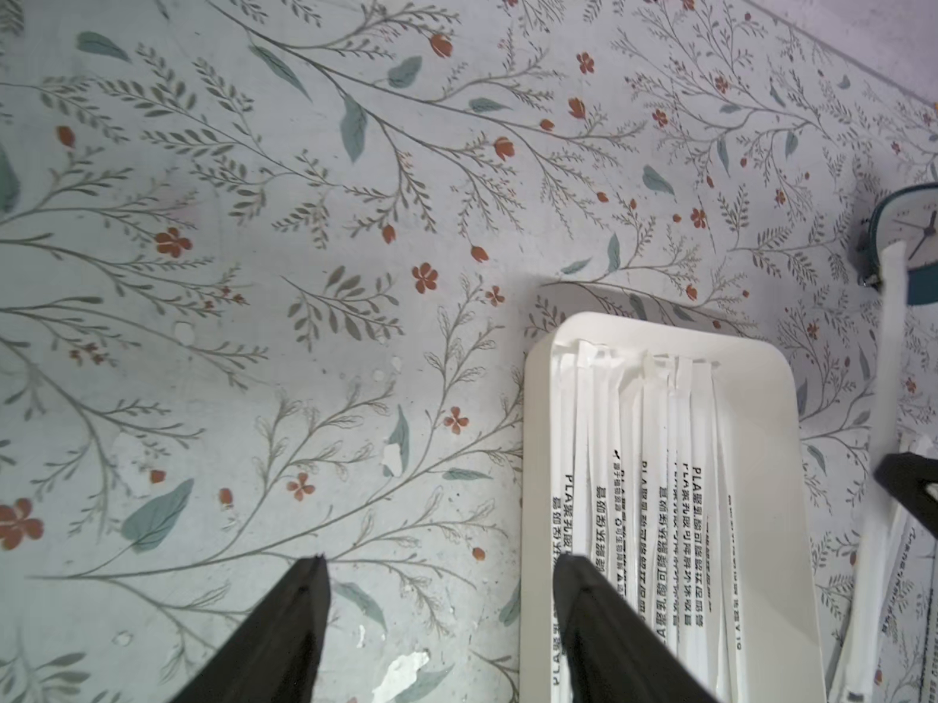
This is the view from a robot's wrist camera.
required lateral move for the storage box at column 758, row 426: Right
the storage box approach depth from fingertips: 6.2 inches
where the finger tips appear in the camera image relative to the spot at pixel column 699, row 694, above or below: Above
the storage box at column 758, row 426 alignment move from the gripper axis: Right: 8.0 inches, down: 3.0 inches
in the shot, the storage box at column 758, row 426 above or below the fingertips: Above
